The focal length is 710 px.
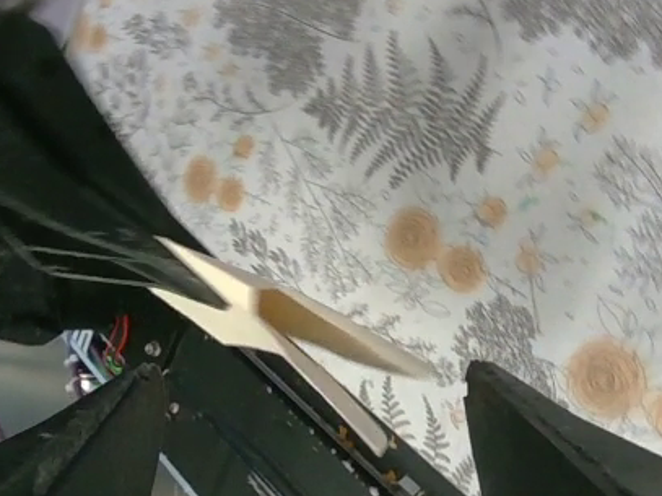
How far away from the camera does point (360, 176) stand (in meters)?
0.489

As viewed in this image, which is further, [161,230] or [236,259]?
[236,259]

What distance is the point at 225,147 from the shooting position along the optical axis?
0.576 m

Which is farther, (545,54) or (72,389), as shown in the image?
(72,389)

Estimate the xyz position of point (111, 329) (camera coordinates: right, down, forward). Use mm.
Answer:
(-203, 75, 642)

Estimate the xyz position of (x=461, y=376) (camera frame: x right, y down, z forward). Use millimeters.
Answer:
(80, 79, 431)

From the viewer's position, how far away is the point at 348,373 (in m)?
0.484

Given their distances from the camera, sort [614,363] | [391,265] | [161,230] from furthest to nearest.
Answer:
[391,265], [614,363], [161,230]

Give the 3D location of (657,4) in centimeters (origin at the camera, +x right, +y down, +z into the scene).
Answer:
(17.2, -12.8, 37.8)

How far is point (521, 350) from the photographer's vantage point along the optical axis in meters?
0.409

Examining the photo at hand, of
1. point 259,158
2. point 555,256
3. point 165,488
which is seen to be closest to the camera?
point 555,256

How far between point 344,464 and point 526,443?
39.5 cm

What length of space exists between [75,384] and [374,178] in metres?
0.391

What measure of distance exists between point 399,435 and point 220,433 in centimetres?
16.7

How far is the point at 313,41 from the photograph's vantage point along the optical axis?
0.525 m

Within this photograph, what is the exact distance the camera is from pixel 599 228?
15.25 inches

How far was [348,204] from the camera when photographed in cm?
49.4

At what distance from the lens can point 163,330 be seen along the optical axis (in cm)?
60.2

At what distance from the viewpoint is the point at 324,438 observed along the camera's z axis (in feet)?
1.629

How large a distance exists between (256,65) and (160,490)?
36.5cm

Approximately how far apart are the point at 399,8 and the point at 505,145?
0.127m

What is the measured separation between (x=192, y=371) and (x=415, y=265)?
0.228m

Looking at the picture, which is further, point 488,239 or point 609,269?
point 488,239
